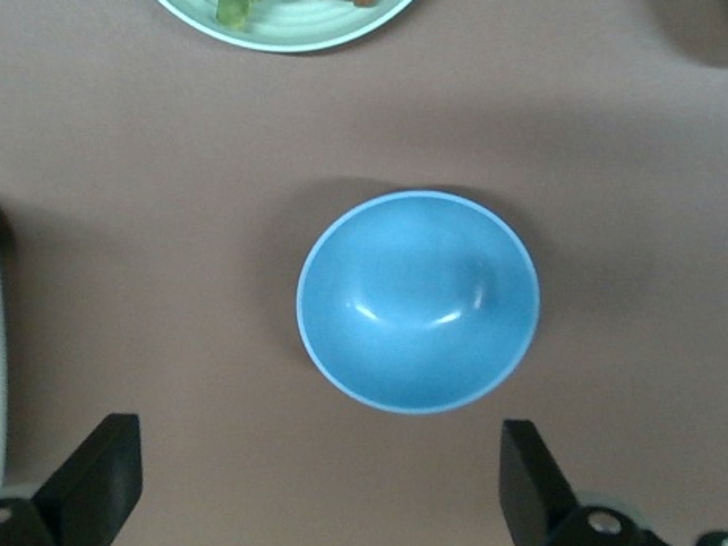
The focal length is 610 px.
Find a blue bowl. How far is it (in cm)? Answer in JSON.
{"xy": [416, 297], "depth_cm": 39.5}
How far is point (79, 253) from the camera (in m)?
0.395
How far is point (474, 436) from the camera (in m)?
0.428
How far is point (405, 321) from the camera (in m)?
0.396
